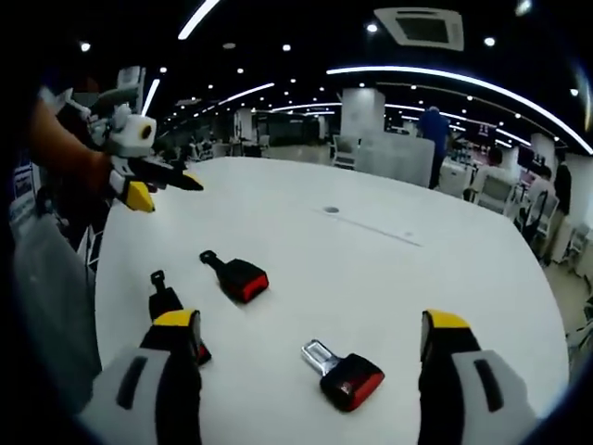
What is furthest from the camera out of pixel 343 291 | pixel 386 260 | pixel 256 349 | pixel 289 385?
pixel 386 260

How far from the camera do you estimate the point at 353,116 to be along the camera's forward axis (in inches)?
186.50

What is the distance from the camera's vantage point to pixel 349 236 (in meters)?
0.401

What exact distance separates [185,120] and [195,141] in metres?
0.938

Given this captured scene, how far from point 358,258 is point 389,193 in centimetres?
46.2

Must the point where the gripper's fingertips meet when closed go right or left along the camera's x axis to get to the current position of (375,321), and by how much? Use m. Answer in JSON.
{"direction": "right", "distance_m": 0.088}

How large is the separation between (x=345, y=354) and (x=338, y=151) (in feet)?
10.143

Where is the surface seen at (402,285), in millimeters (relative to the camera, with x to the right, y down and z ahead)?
(156, 90, 269)

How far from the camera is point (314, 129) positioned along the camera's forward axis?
5.476 metres

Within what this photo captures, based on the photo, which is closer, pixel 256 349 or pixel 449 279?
pixel 256 349

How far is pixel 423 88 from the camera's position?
11.200 ft

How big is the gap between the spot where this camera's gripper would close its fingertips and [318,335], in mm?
99

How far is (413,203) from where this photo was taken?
59.8 cm

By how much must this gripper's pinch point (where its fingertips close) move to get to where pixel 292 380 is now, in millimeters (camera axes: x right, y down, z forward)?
(-15, 90, 25)

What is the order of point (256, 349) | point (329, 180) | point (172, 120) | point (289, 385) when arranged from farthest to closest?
point (172, 120) > point (329, 180) > point (256, 349) > point (289, 385)

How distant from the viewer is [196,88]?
3958mm

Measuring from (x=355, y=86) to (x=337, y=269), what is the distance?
19.272ft

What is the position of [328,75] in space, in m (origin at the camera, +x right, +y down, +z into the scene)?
(0.681, -4.055, 4.025)

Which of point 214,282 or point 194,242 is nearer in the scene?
point 214,282

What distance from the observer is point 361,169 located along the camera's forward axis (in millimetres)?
1070

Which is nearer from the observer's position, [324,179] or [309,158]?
[324,179]

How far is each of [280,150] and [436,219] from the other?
5.716m

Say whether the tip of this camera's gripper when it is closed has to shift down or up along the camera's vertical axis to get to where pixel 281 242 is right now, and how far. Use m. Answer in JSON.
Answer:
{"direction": "up", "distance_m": 0.033}

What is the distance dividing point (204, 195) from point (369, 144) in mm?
922

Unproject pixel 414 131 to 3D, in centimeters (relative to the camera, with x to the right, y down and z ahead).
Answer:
(345.6, -298.3, 479.5)

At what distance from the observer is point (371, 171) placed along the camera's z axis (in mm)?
1036

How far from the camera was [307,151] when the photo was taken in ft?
17.977
